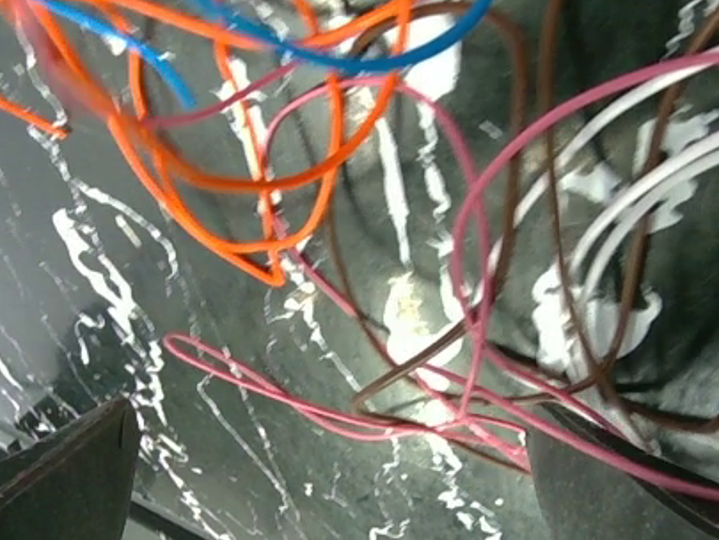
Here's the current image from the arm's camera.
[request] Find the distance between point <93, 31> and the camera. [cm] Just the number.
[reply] 16.2
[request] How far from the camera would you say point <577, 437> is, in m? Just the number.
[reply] 0.119
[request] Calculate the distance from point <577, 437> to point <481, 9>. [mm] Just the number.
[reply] 71
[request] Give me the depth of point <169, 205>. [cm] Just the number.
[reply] 17.6
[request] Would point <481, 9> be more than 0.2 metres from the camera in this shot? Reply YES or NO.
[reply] NO
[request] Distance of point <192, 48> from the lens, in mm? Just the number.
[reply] 149
